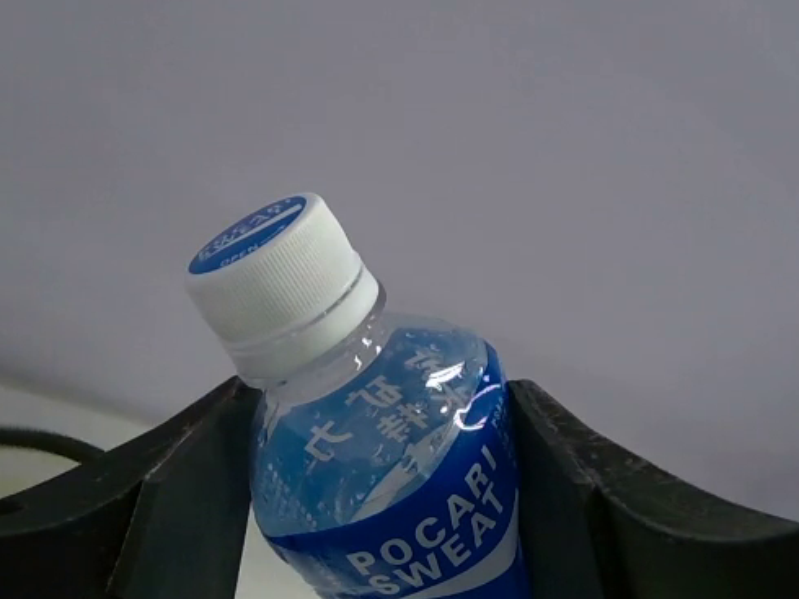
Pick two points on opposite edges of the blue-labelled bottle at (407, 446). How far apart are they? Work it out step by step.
Actual span ≈ 5.2 cm
Endpoints: (253, 492), (507, 418)
Span in pixels = √((507 - 253)² + (492 - 418)²) = 265 px
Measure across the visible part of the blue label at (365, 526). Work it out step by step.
Actual span ≈ 4.7 cm
Endpoints: (269, 538), (515, 510)
Span in pixels = √((515 - 269)² + (538 - 510)²) = 248 px
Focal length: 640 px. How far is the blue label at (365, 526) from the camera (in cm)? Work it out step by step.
Depth = focal length · actual span / span in pixels = 640 · 4.7 / 248 = 12.1 cm
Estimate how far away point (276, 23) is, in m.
0.411
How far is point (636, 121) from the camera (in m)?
0.473
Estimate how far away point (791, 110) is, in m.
0.472
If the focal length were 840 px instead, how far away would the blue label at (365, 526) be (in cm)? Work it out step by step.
Depth = focal length · actual span / span in pixels = 840 · 4.7 / 248 = 15.9 cm
